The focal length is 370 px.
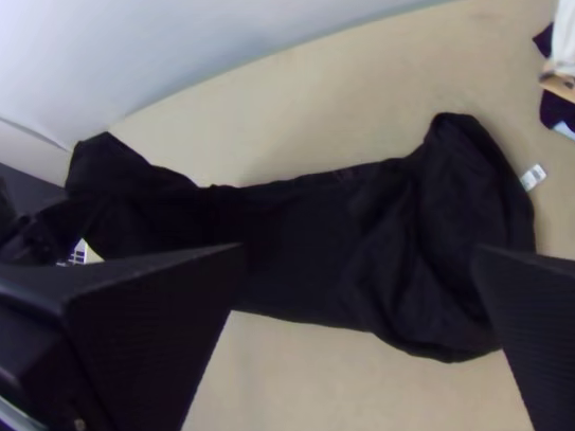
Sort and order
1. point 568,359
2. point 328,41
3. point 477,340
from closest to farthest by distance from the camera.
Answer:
point 568,359 → point 477,340 → point 328,41

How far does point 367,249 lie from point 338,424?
0.699 ft

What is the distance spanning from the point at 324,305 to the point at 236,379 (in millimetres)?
184

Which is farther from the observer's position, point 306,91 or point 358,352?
point 306,91

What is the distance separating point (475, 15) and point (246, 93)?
371mm

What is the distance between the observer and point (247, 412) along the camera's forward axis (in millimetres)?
451

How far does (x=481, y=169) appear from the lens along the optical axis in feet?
0.968

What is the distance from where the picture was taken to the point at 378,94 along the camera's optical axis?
423mm

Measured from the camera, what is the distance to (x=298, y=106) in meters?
0.497

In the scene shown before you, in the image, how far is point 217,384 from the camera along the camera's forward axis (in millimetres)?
489

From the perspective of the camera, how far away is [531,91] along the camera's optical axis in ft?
1.017

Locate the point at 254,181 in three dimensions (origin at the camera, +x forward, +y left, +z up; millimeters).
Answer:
(515, 47, 47)

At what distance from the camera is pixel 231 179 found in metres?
0.544

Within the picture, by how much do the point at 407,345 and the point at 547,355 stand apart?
29.7cm

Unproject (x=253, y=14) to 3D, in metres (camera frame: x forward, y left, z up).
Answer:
(0.514, 0.066, 0.313)

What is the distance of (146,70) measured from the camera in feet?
2.198

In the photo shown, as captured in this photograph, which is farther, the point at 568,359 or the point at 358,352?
the point at 358,352

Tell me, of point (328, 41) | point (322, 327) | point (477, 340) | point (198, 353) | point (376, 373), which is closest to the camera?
point (198, 353)

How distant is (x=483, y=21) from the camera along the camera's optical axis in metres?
0.354

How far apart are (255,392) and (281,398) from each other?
0.042 meters

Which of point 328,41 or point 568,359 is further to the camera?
point 328,41

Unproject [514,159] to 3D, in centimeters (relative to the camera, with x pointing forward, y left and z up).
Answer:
(31.4, -22.8, 5.2)

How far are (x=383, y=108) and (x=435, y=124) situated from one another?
101 mm
